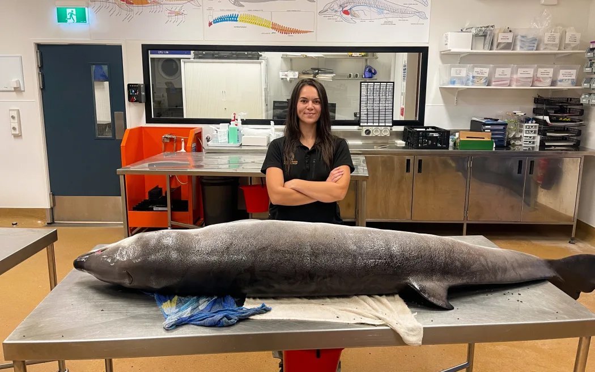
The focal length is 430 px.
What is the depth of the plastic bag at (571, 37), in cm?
454.3
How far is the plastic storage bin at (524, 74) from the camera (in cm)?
459.4
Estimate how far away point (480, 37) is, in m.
4.55
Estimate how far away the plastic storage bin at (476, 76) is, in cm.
461.7
